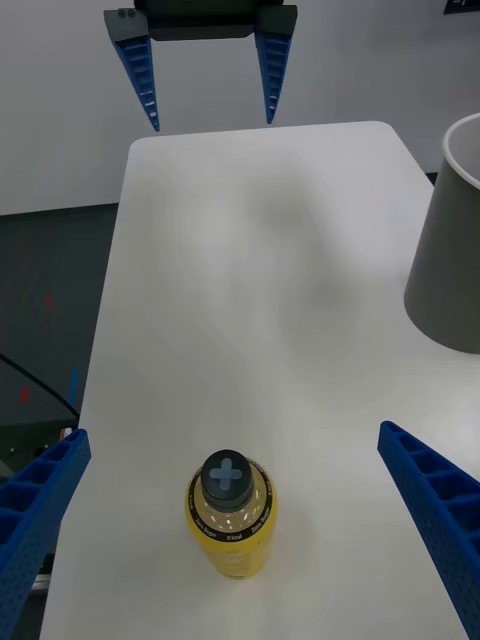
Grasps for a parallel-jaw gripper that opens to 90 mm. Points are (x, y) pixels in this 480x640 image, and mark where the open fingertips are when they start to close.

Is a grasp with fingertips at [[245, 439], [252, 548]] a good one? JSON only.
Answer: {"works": true}

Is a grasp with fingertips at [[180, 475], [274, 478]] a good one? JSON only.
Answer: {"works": true}

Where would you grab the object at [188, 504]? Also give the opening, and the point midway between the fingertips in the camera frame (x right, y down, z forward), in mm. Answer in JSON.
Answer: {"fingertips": [[165, 519], [290, 499]], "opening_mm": 77, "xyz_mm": [-4, 113, 238]}

